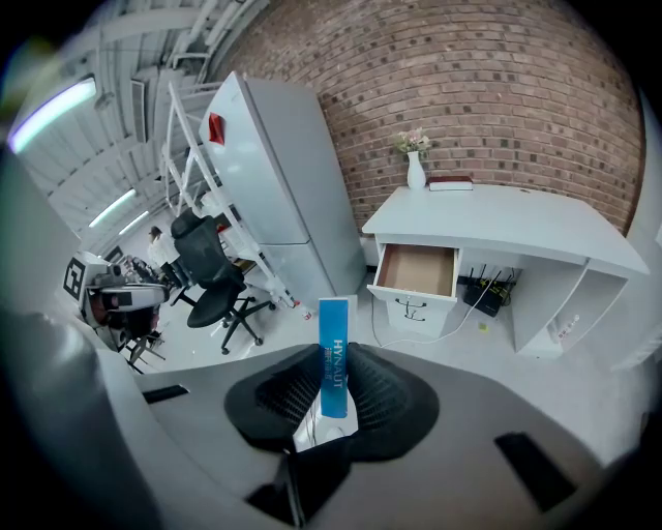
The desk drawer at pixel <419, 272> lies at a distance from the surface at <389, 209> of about 13 inches.
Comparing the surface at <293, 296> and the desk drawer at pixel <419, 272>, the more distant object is the surface at <293, 296>.
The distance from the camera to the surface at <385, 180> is 39 inches.
